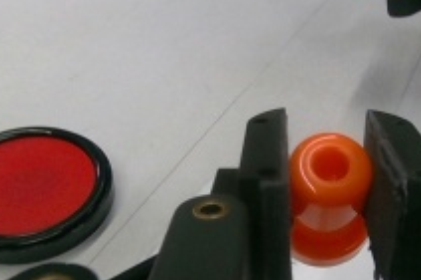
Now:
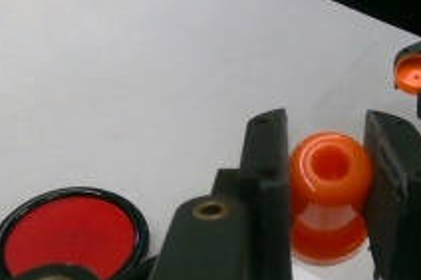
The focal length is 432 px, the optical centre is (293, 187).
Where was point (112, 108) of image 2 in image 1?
[68, 47]
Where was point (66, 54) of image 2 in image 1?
out of view
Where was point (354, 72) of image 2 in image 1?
[331, 3]
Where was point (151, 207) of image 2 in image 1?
[114, 147]
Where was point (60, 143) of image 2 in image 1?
[12, 85]
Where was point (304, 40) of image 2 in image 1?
out of view
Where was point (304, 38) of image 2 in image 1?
out of view
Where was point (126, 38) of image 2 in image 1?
out of view
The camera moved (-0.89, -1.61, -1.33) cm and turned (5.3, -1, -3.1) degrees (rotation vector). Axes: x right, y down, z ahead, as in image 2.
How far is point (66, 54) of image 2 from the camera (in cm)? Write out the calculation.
In image 1: out of view, so can't triangulate
Depth ≈ 31.8 cm
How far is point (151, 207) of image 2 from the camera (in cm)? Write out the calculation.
In image 1: (114, 147)
Lens distortion: small
Without the rotation = (114, 147) rotated by (-5.3, 1, 3.1) degrees = (125, 178)
Disparity in y = 178 - 207 = -29 px
Pixels from centre = 178 - 187 = -9 px
Depth = (focal length · move down - pixels from centre · move ahead) / disparity = (432 · (-1.61) - (-9) · (-1.33)) / (-29) = (-695.52 - 11.97) / (-29) = -707.49 / (-29) = 24.4 cm
